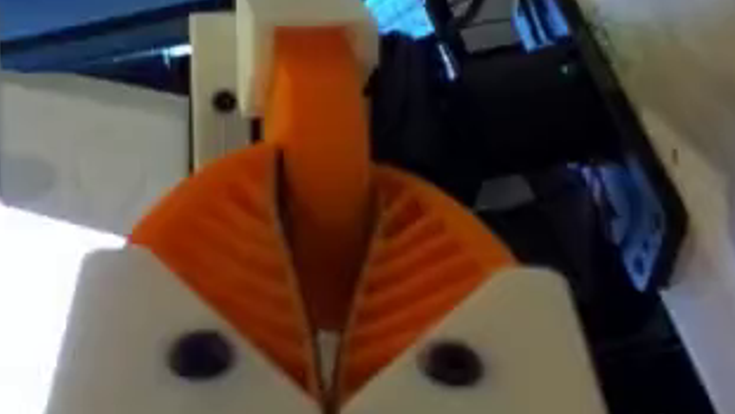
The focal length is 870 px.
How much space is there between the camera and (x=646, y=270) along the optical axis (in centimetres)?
43.0

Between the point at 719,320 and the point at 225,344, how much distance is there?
0.311 m

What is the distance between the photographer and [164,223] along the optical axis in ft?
0.520

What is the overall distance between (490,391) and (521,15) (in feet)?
1.417

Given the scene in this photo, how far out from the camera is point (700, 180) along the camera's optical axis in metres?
0.373

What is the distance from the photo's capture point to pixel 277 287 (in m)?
0.151

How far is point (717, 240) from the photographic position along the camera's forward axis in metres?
0.372

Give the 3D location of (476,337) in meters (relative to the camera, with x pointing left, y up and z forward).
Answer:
(-0.017, -0.020, 0.142)

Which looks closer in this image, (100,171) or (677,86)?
(100,171)

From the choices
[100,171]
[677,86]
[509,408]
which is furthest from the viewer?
[677,86]

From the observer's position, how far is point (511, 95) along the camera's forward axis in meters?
0.446

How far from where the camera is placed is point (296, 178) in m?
0.170

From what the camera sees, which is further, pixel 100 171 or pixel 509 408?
pixel 100 171

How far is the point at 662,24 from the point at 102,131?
237 millimetres

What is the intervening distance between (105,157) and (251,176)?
183 millimetres

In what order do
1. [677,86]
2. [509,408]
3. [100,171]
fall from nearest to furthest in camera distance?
1. [509,408]
2. [100,171]
3. [677,86]

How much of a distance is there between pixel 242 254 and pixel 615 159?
0.320 m

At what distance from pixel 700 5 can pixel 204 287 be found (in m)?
0.259

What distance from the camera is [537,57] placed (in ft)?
1.502

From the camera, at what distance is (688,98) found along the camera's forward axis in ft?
1.190

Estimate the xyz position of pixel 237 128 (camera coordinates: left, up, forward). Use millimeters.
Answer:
(45, 27, 298)

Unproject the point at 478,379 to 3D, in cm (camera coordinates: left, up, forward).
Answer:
(-1.6, -2.5, 13.3)
